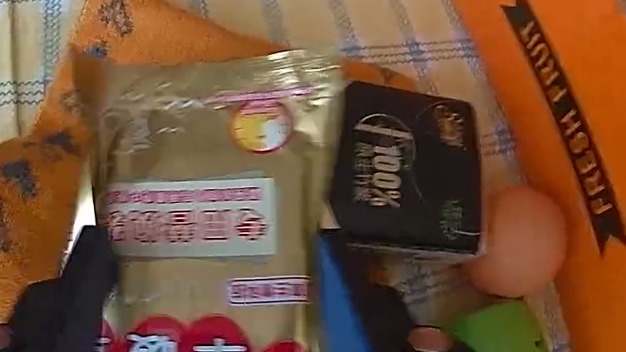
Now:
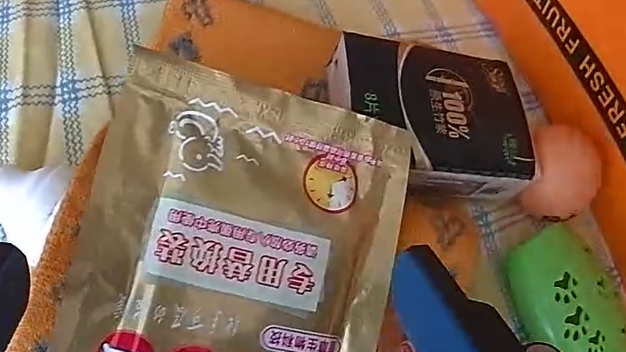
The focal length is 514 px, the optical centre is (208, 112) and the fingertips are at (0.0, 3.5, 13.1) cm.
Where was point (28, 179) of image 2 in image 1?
out of view
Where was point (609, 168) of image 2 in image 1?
[577, 240]
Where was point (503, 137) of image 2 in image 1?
[445, 205]
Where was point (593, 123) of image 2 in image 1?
[567, 186]
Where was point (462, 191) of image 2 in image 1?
[390, 254]
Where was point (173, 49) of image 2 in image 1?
[87, 57]
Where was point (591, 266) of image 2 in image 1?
out of view
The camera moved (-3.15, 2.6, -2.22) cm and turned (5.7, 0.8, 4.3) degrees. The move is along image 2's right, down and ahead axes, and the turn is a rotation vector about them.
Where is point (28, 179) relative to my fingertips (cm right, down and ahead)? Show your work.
Match in image 1: out of view, so can't triangulate
Depth ~ 14.5 cm
Right of the camera ~ -5.3 cm
Down from the camera ~ 2.0 cm
From the fingertips = (right, down, depth) - fingertips = (-5.3, 2.0, 14.5) - (0.0, 3.5, 13.1) = (-5.3, -1.5, 1.4) cm
If I closed now, would that point be between the fingertips? no
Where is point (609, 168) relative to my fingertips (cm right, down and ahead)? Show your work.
Match in image 1: (577, 240)
Lens distortion: too large to triangulate
Depth ~ 15.8 cm
Right of the camera ~ 16.0 cm
Down from the camera ~ 2.3 cm
From the fingertips = (right, down, depth) - fingertips = (16.0, 2.3, 15.8) - (0.0, 3.5, 13.1) = (16.0, -1.2, 2.7) cm
If I closed now, would that point be between the fingertips? no
